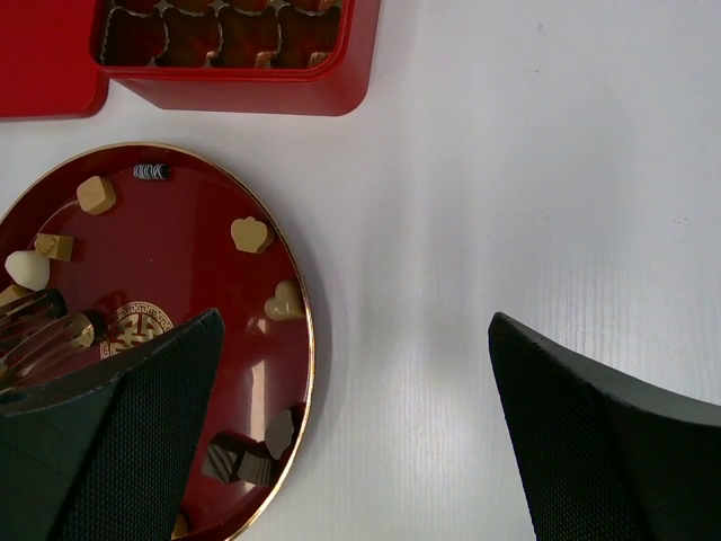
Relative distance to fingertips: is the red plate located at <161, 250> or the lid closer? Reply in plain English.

Between the red plate located at <161, 250> and the lid, the end effector is closest to the red plate.

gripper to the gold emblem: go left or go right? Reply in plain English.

With respect to the fingers, the gold emblem is located on the left.

